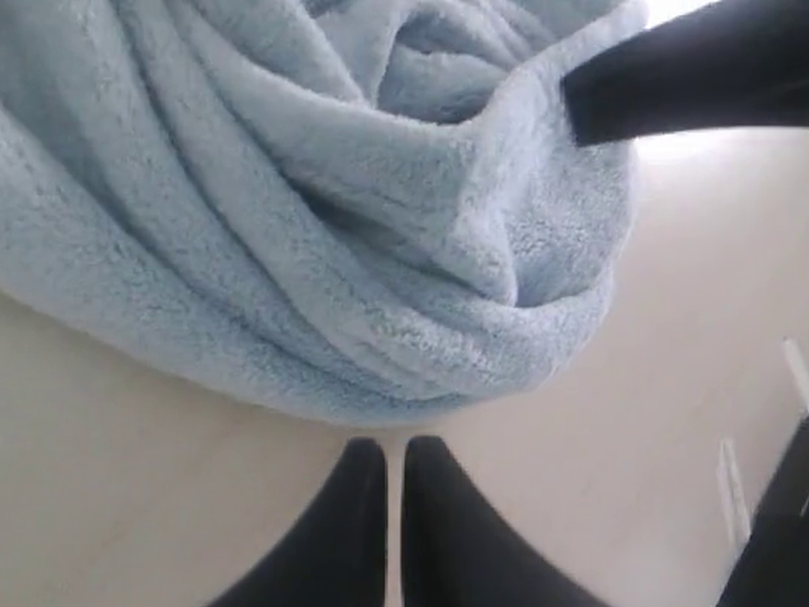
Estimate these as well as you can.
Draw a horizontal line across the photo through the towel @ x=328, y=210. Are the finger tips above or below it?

below

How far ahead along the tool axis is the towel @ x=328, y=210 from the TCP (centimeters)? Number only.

10.2

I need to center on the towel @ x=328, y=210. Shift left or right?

left

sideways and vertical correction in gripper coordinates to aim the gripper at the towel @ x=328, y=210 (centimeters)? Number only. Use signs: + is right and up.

[-2.0, 3.1]

